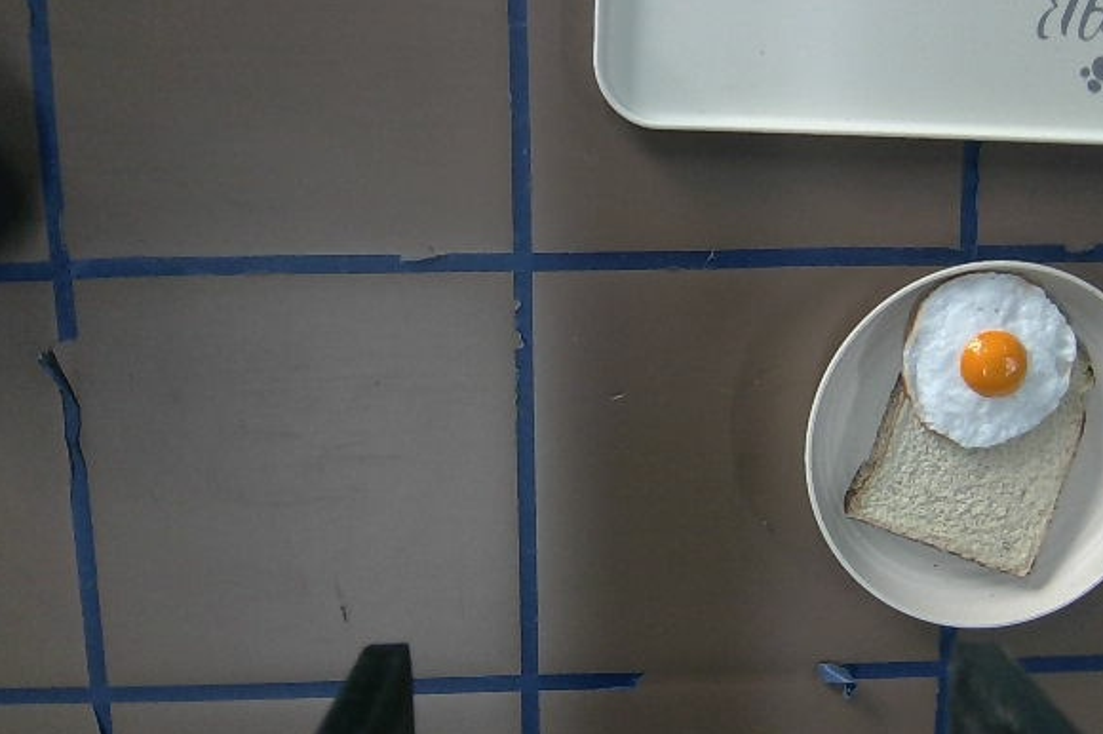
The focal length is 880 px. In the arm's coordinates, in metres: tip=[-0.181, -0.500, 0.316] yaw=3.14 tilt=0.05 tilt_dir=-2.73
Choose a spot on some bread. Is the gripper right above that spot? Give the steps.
Bread: at (976, 502)
Spot straight below the gripper: (603, 401)
Error right in the image: about 0.199 m
Error up in the image: about -0.059 m
Image right, in the arm's axes = (cos(yaw), sin(yaw)) = (cos(3.14), sin(3.14)) = (-1.000, 0.002)
Image up, in the arm's axes = (-sin(yaw), cos(yaw)) = (-0.002, -1.000)
Move = error right * image right + error up * image up = 0.199 * (-1.000, 0.002) + (-0.059) * (-0.002, -1.000) = (-0.199, 0.059) m
Target = tip + move = (-0.181, -0.500) + (-0.199, 0.059) = (-0.380, -0.441) m
Length of the move = sqrt((-0.199)^2 + 0.059^2) = 0.208 m
Lined up (within 0.02 m)? 0.208 >= 0.02, so no
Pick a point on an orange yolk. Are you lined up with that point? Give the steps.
Orange yolk: at (993, 356)
Spot straight below the gripper: (603, 401)
Error right in the image: about 0.197 m
Error up in the image: about 0.023 m
Image right, in the arm's axes = (cos(yaw), sin(yaw)) = (cos(3.14), sin(3.14)) = (-1.000, 0.002)
Image up, in the arm's axes = (-sin(yaw), cos(yaw)) = (-0.002, -1.000)
Move = error right * image right + error up * image up = 0.197 * (-1.000, 0.002) + 0.023 * (-0.002, -1.000) = (-0.197, -0.023) m
Target = tip + move = (-0.181, -0.500) + (-0.197, -0.023) = (-0.378, -0.523) m
Length of the move = sqrt((-0.197)^2 + (-0.023)^2) = 0.198 m
Lined up (within 0.02 m)? 0.198 >= 0.02, so no
